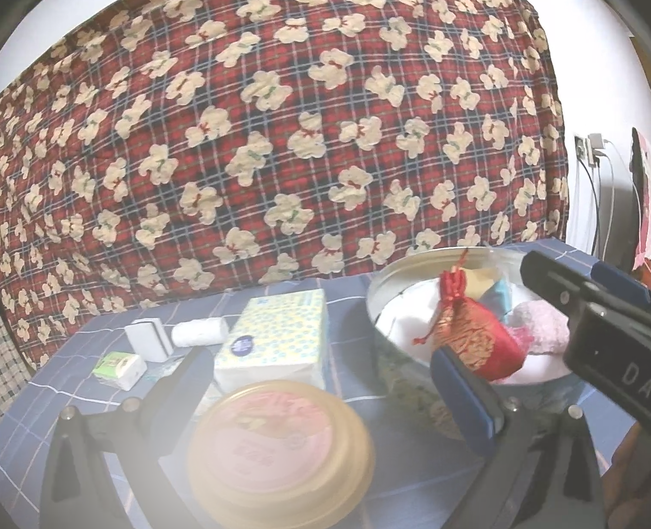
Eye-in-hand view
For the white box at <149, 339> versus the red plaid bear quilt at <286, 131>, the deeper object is the red plaid bear quilt.
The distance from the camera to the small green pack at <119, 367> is 8.8 in.
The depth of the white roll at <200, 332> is 11.8 in.
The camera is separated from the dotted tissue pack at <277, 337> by 8.6 in.
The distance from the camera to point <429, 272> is 13.7 in.
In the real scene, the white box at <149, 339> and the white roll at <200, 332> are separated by 2.8 in, point to point.
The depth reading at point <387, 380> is 7.5 in.
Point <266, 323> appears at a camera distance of 9.5 in.
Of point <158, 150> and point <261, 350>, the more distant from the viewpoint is point <158, 150>.
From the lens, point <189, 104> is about 12.5 in away.
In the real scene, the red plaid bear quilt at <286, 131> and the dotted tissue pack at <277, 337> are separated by 12.0 in, point to point.
